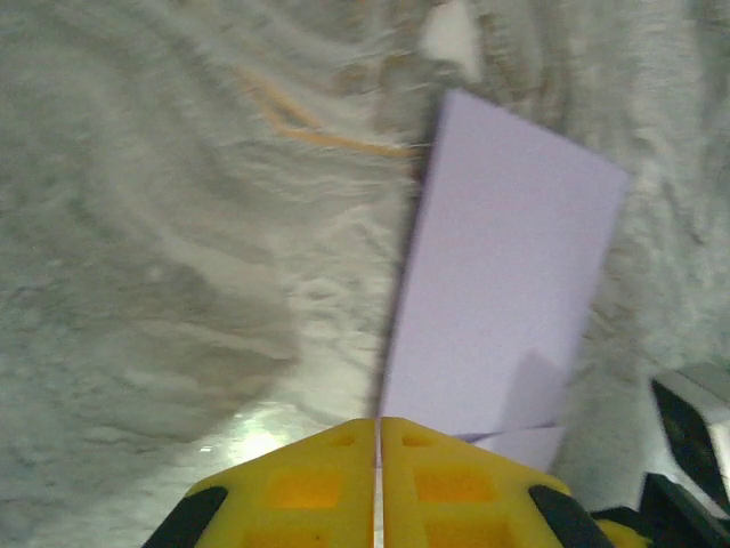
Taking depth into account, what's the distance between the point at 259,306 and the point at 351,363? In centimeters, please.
Roughly 3.1 cm.
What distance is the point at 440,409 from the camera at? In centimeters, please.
Roughly 13.8 cm.
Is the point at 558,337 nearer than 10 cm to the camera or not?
No.
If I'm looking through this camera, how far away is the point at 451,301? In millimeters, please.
Roughly 131 mm.
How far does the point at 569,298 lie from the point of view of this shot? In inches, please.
Roughly 6.8 in.
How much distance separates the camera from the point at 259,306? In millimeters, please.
Roughly 94 mm.
